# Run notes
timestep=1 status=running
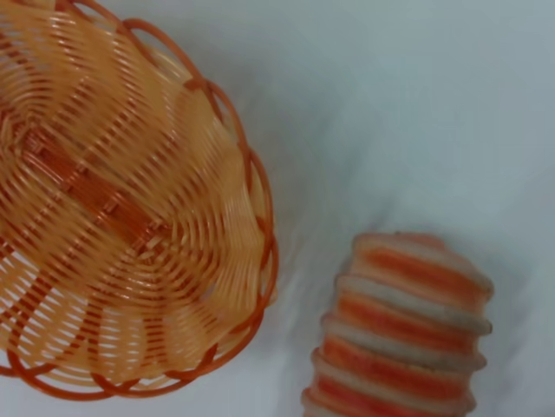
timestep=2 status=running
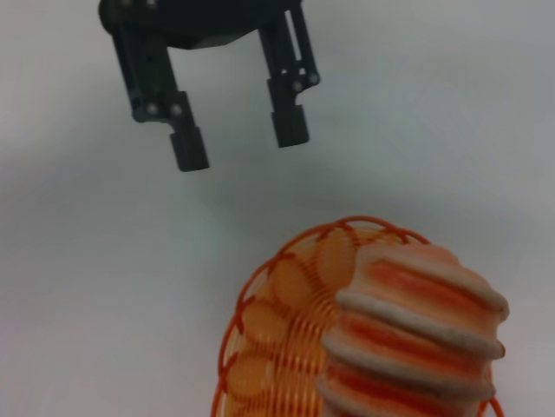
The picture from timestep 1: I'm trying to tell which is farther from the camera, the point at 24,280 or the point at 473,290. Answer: the point at 24,280
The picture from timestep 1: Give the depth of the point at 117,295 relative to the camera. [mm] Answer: about 222 millimeters
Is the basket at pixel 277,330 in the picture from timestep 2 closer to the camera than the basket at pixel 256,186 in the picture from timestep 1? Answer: no
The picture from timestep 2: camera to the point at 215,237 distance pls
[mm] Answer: about 316 millimeters
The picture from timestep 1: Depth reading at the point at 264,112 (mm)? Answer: about 231 millimeters
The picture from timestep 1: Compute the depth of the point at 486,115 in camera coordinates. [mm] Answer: about 220 millimeters
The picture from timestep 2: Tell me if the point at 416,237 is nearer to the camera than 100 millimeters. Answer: no
